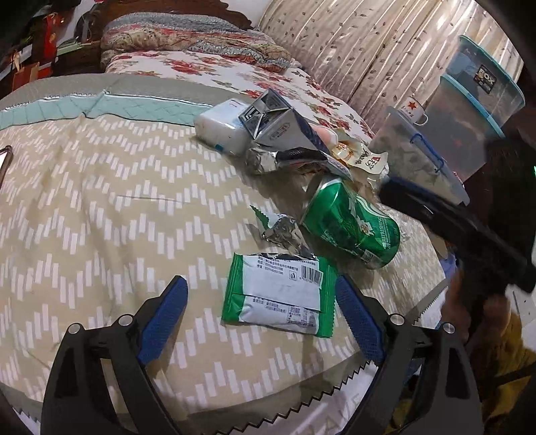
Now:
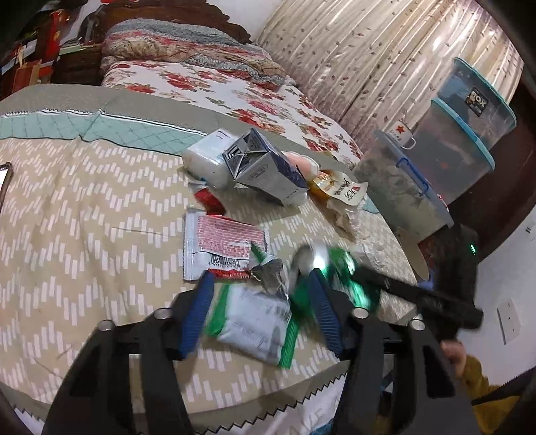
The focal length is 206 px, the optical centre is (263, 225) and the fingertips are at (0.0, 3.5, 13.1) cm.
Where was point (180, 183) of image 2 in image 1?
[194, 150]
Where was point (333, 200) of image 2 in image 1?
[354, 170]
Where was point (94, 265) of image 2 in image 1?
[96, 236]
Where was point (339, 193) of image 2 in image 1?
[360, 163]
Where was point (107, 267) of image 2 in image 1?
[110, 237]
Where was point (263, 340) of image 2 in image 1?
[294, 309]
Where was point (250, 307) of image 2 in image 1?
[272, 275]
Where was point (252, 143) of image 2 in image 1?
[271, 101]
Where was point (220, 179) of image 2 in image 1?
[237, 144]
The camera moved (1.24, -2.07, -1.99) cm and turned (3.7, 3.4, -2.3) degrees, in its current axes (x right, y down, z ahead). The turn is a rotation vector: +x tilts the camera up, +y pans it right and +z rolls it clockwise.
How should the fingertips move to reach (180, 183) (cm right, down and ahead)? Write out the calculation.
In image 1: (194, 150)
Lens distortion: too large to triangulate
Depth by eye ~ 21.6 cm
Right of the camera ~ -9.3 cm
Down from the camera ~ -4.7 cm
Offset = (right, down, depth) - fingertips = (-9.3, -4.7, 21.6) - (0.0, 3.5, 13.1) = (-9.3, -8.2, 8.5) cm
Would closing now pinch that exact spot? no
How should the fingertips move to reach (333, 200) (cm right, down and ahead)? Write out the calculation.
In image 1: (354, 170)
Lens distortion: too large to triangulate
Depth by eye ~ 32.1 cm
Right of the camera ~ 11.5 cm
Down from the camera ~ -4.1 cm
Offset = (right, down, depth) - fingertips = (11.5, -4.1, 32.1) - (0.0, 3.5, 13.1) = (11.5, -7.6, 19.0) cm
Would closing now pinch that exact spot? no
